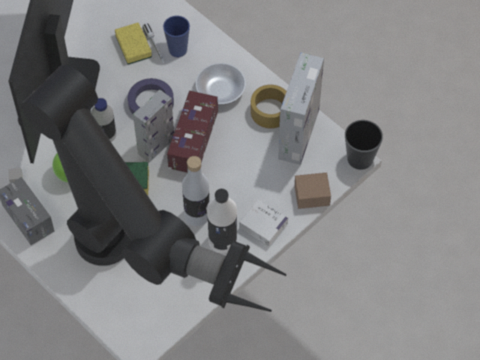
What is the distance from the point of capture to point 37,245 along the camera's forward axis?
113.82 inches

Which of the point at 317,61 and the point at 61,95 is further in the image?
the point at 317,61

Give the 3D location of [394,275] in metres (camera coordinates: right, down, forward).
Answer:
(0.452, 0.279, 3.712)

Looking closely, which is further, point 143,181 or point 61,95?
point 143,181

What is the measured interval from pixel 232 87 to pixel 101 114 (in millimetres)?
355

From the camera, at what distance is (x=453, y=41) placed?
4.152 metres

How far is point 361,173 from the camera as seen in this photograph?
9.809 ft

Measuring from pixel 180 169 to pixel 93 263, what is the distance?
0.312 m

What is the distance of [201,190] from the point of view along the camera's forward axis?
2793 mm

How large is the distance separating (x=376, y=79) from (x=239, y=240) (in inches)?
52.66

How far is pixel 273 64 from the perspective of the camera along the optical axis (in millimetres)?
4103

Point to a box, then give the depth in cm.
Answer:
(154,125), 290.5 cm

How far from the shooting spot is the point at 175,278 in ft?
9.344

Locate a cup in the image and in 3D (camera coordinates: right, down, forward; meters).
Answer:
(177, 35), at (-0.156, -0.359, 3.162)

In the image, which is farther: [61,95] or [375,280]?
[375,280]

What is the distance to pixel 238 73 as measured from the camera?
3.110 metres

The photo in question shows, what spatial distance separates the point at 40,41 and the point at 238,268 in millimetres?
737

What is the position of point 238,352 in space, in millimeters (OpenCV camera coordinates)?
(-3, 486, 3588)

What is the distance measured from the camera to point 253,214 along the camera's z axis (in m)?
2.901
